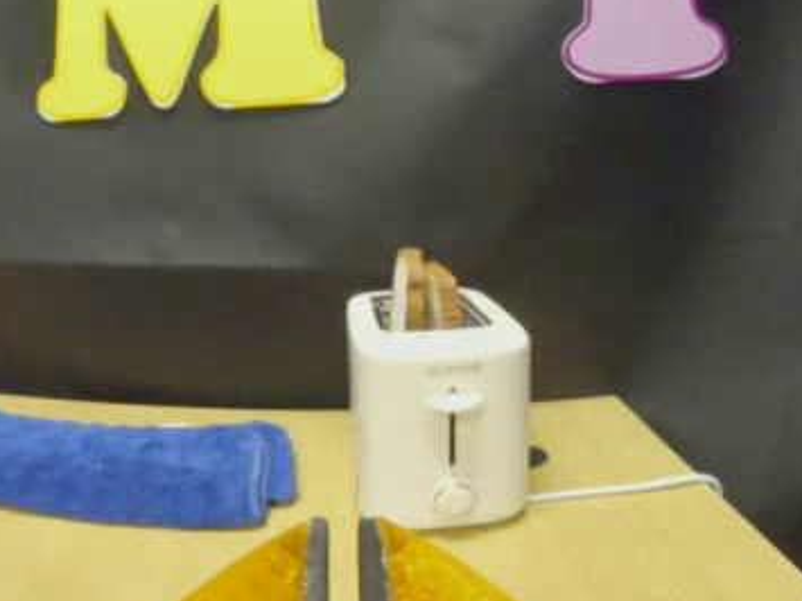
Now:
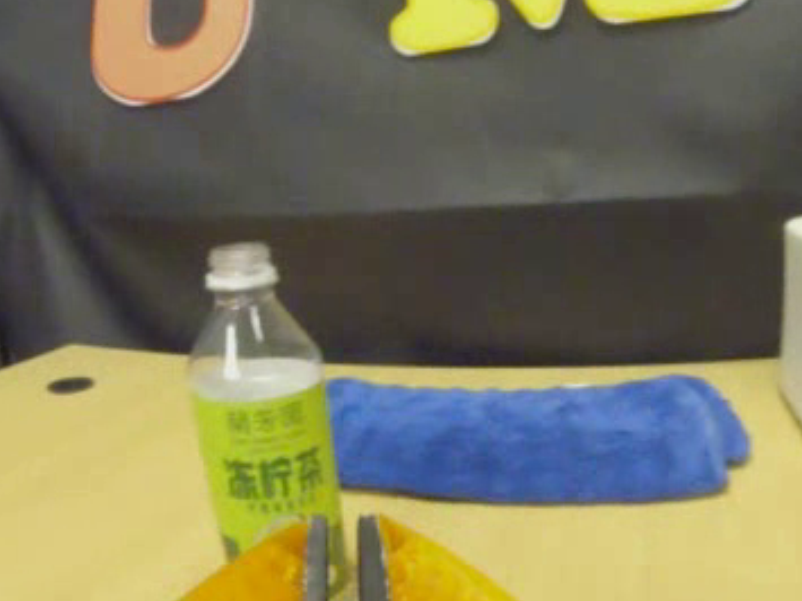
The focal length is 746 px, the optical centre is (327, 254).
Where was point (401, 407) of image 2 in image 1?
[17, 434]
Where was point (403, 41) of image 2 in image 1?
[46, 108]
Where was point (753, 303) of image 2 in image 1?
[331, 363]
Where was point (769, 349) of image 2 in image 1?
[343, 403]
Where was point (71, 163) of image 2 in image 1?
out of view
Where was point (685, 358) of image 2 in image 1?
[273, 405]
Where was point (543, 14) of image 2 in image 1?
[163, 94]
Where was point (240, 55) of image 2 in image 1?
out of view
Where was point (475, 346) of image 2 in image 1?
[93, 384]
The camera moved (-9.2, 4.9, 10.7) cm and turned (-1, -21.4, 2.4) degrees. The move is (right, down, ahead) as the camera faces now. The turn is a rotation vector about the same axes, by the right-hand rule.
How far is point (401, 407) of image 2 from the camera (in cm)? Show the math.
Match in image 1: (17, 434)
Lens distortion: too large to triangulate
Depth by eye ≈ 60.2 cm
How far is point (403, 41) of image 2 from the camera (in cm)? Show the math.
Match in image 1: (46, 108)
Lens distortion: too large to triangulate
Depth by eye ≈ 69.9 cm
